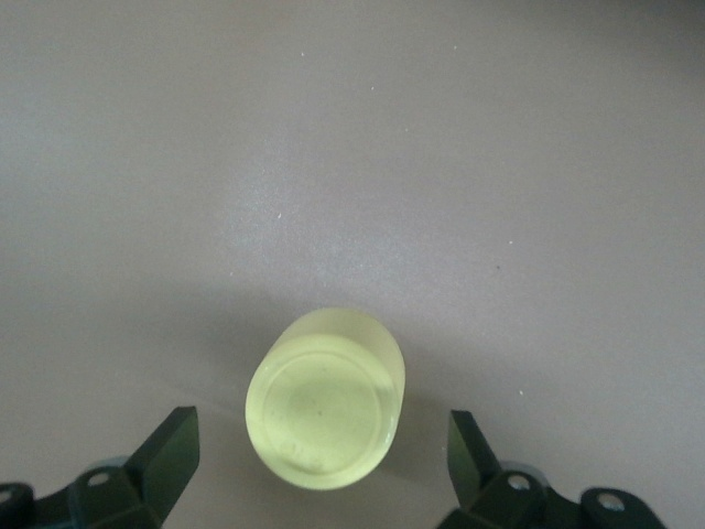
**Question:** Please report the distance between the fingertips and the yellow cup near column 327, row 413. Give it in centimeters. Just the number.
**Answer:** 1.8

